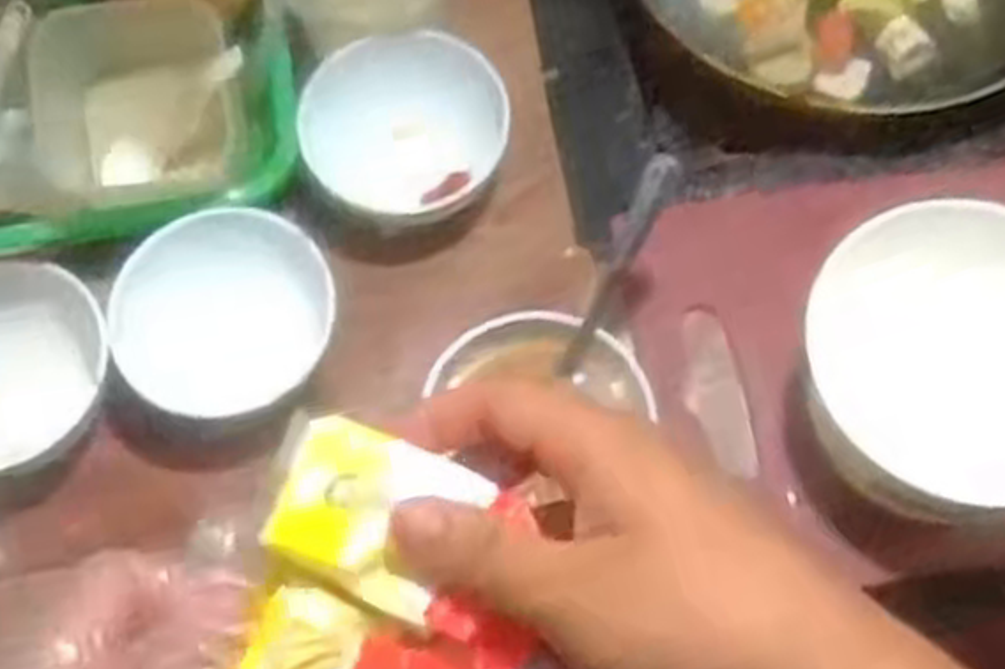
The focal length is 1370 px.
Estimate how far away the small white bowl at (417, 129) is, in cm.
64.0
